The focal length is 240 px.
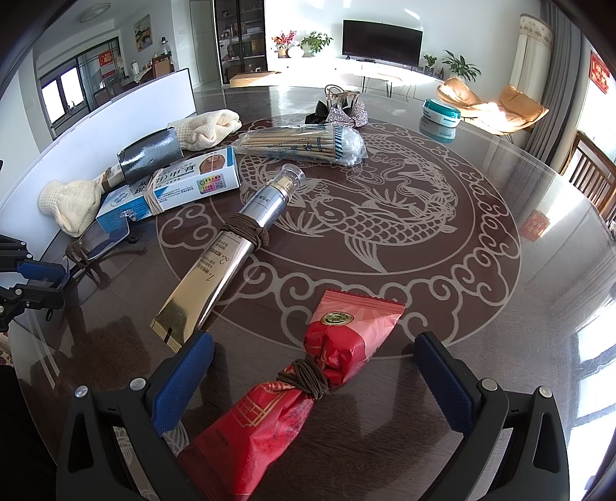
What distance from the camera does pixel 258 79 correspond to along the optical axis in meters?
2.142

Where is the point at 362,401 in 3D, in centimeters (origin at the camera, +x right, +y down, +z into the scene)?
(2.4, 6.5, 9.8)

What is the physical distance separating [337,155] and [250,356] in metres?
0.177

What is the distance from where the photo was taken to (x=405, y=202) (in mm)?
181

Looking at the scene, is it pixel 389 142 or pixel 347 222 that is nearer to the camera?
pixel 347 222

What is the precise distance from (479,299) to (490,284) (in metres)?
0.020

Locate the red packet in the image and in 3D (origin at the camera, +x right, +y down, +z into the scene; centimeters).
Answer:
[327, 347], at (0.6, 3.2, 9.0)

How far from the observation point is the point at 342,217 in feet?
0.554

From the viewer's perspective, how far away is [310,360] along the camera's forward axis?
0.298ft

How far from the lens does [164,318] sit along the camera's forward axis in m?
0.116

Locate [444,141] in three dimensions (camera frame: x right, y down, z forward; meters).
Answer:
(0.193, -0.180, 0.273)

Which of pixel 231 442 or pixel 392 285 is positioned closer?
pixel 231 442

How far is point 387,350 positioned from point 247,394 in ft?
0.237

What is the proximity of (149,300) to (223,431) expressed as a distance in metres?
0.103

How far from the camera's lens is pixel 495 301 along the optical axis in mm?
127

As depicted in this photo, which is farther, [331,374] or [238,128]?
[238,128]

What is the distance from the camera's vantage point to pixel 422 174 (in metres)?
0.210

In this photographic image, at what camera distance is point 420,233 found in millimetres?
161
